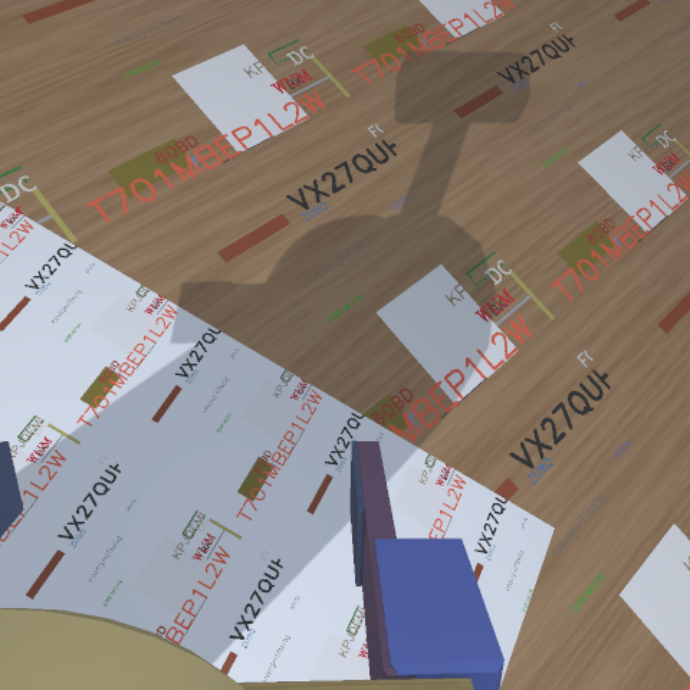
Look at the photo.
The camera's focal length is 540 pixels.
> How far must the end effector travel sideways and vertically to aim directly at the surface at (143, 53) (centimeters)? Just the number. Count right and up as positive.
[-6.4, 11.8]
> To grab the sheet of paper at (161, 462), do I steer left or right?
left
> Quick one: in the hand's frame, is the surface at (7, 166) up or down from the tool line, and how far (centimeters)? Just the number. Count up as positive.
6.3
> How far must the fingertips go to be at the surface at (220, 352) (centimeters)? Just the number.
12.4
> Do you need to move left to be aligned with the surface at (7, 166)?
Yes
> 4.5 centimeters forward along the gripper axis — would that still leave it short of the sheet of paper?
Yes
